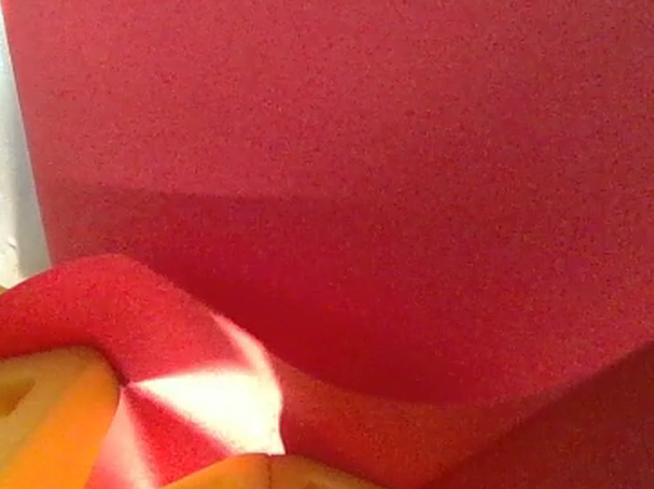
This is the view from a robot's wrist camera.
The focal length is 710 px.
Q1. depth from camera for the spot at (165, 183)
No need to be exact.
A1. ~9cm

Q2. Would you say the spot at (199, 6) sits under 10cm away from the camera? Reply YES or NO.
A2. YES

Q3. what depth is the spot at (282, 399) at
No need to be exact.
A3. ~9cm

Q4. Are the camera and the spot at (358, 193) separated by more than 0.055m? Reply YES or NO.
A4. YES

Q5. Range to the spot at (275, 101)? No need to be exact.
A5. ~7cm

